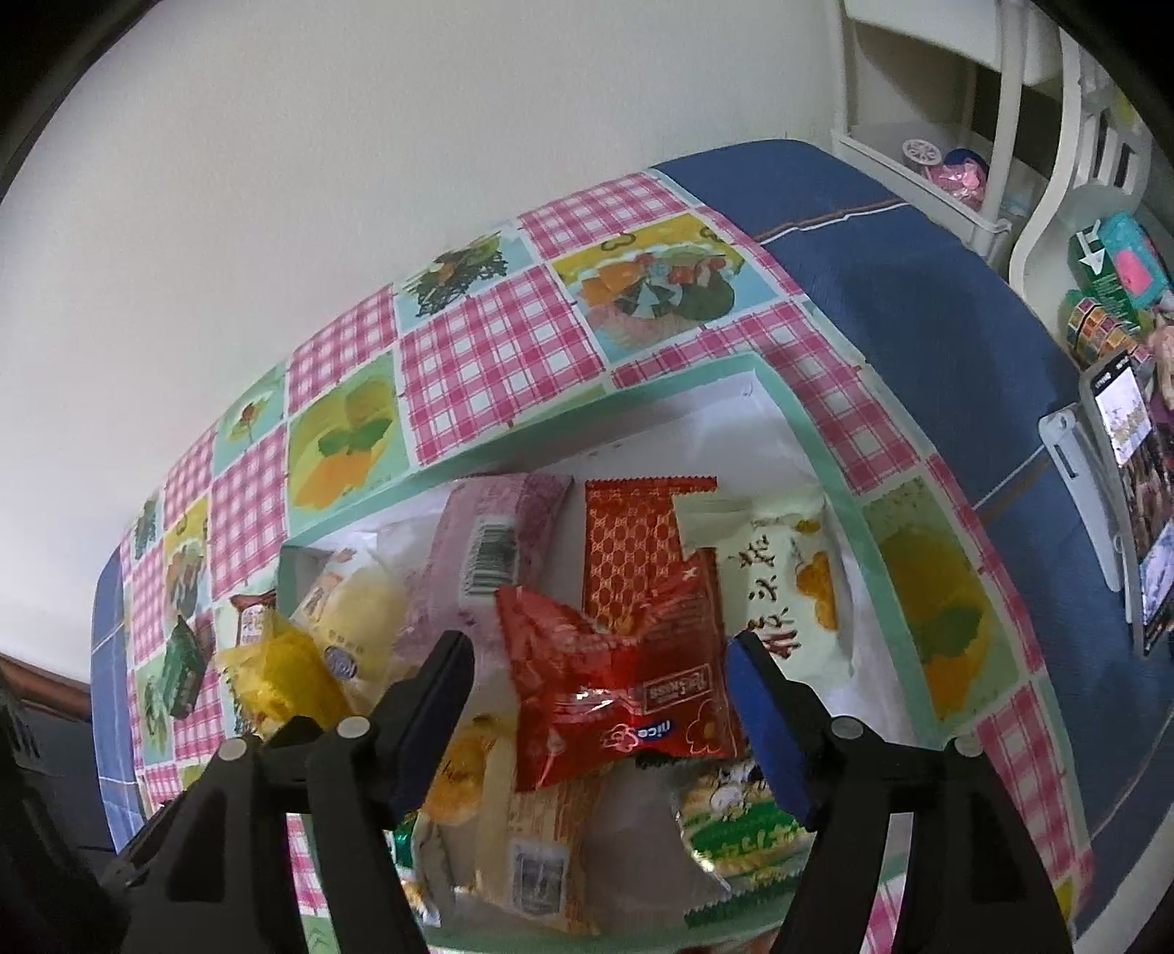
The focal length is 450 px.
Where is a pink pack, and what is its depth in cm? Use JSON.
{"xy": [495, 525], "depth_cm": 17.1}
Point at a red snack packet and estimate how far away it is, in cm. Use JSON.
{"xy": [601, 697], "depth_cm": 12.3}
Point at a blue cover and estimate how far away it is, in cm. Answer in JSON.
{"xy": [947, 336], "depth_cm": 19.8}
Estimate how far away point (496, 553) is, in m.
0.16
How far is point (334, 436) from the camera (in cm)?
28.3
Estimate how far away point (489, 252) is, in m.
0.31
